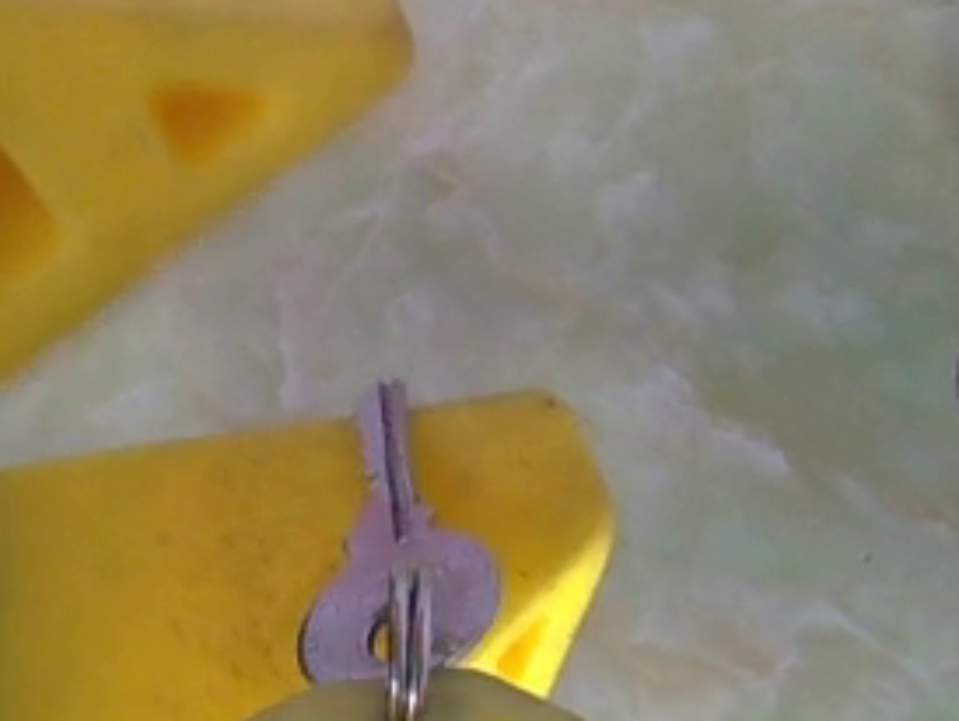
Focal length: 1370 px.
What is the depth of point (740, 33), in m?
0.29
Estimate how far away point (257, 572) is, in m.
0.12
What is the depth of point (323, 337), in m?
0.31
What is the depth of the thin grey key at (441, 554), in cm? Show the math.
Real span: about 1.1 cm
Opposite edges: (352, 530), (494, 568)
Span in the image = sqrt((494 - 352)^2 + (568 - 530)^2) = 147 px
Depth = focal length * real span / span in the image = 1370 * 1.1 / 147 = 10.3 cm
